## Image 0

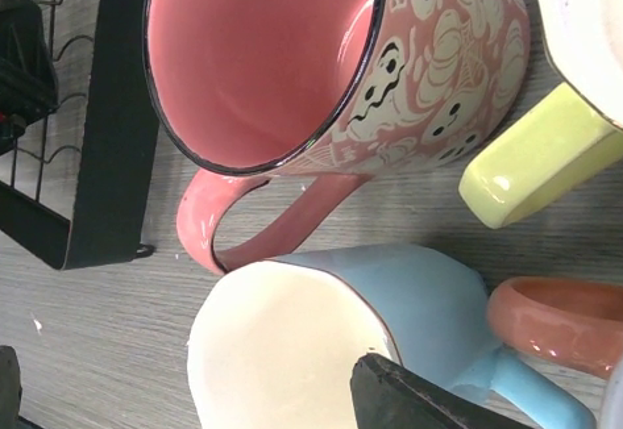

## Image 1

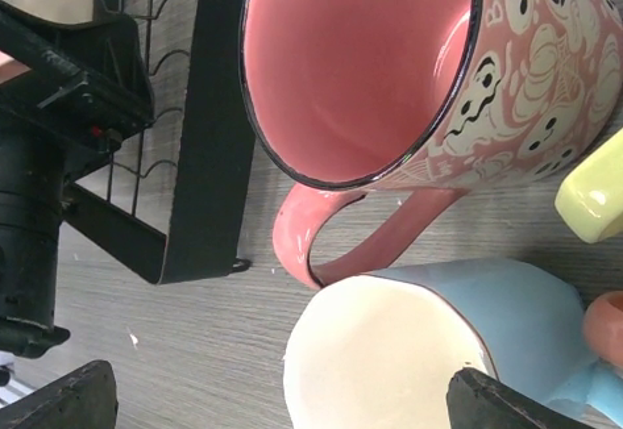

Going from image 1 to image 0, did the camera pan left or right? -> right
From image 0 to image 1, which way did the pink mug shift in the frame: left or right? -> right
